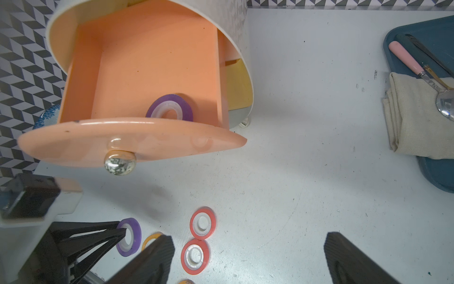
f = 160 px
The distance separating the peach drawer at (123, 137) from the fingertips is 10.2 cm.
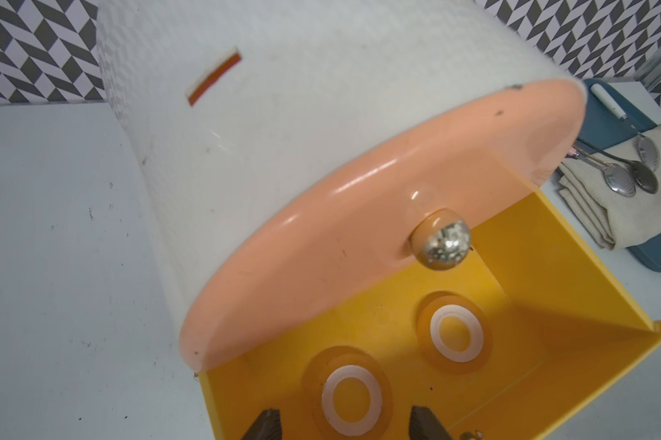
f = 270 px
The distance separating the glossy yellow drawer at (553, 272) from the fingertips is 18.7 cm.
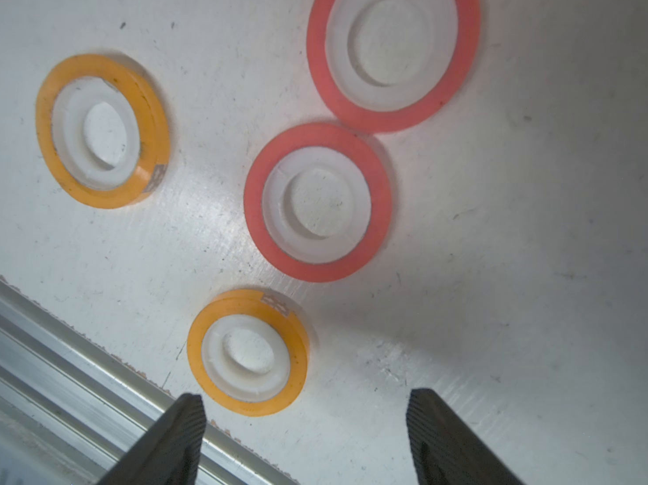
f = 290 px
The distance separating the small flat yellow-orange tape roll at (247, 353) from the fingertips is 4.3 cm.
